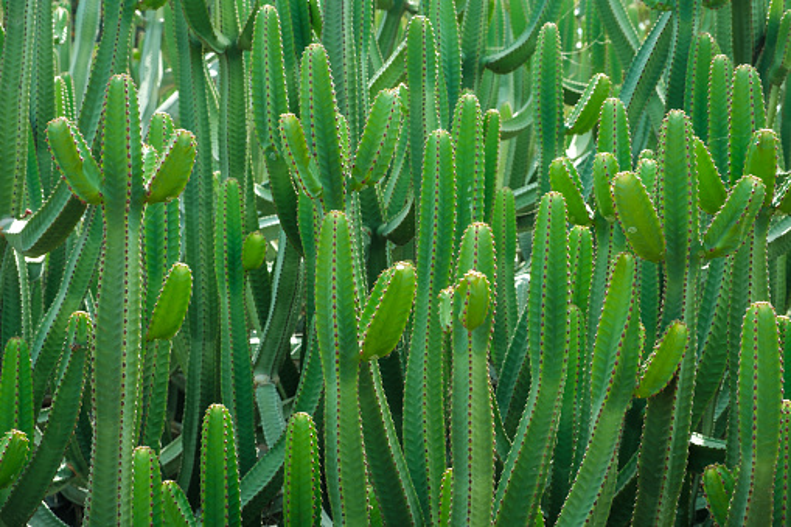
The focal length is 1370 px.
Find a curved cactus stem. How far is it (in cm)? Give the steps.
Pixel: (233, 322)
Edges: (227, 182), (243, 474)
Size in pixels = √((243 − 227)² + (474 − 182)²) = 292 px
Physical size ≈ 55.0 cm
Distance from the camera = focal length × physical size / size in pixels = 1370 × 55.0 / 292 = 258.0 cm
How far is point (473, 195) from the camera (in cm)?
234.0
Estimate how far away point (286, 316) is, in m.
2.81
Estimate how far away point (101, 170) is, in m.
1.97
